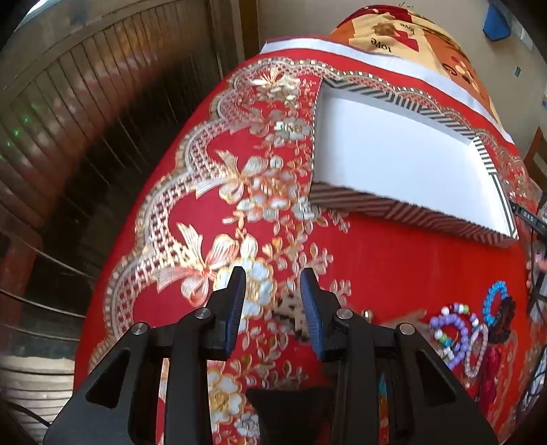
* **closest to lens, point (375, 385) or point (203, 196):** point (375, 385)
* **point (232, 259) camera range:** 18.1cm
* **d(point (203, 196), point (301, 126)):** 15.8cm
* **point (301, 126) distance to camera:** 26.4cm
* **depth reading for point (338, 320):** 7.3cm
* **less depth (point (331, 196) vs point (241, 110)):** point (331, 196)
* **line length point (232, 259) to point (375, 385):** 15.4cm
